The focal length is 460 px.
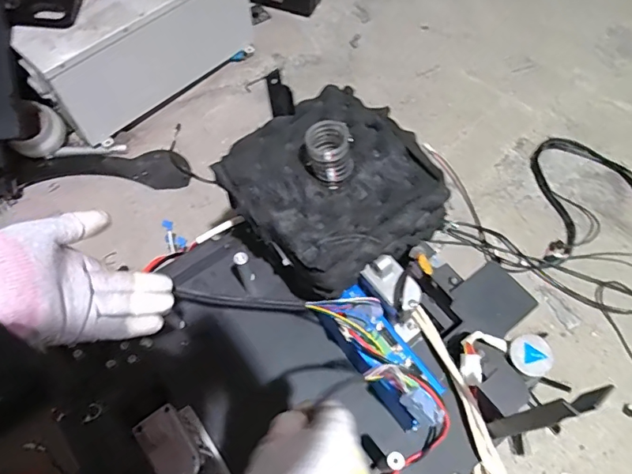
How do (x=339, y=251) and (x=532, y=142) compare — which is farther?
(x=532, y=142)

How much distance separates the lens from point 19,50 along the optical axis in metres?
0.790

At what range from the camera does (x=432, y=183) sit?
497mm

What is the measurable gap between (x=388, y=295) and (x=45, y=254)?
0.323 m

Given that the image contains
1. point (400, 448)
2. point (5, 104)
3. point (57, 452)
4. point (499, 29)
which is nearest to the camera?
point (400, 448)

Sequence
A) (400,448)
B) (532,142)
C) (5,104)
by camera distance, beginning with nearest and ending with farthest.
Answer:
(400,448)
(5,104)
(532,142)

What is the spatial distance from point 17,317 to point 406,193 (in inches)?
13.93

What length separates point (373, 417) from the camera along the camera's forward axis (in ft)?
1.762

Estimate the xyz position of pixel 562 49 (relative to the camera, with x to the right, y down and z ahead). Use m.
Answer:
(0.551, -0.419, 1.034)

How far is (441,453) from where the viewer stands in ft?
1.669

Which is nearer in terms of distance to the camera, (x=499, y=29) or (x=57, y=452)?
(x=57, y=452)

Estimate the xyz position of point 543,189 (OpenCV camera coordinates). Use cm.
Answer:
(42.6, -8.8, 86.7)

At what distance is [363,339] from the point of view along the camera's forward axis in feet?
1.592

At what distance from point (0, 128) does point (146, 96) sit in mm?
267

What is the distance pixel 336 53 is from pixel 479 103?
342 millimetres

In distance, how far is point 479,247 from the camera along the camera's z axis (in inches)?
31.91

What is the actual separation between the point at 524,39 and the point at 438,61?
207 millimetres

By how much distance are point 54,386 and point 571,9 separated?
127.5cm

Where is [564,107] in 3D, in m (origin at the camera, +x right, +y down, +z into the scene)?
(0.517, -0.269, 0.965)

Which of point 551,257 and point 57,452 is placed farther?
point 551,257

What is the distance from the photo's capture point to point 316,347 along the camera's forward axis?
1.867 feet

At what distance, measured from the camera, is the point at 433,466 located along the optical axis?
1.657ft

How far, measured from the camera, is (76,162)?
0.909 metres
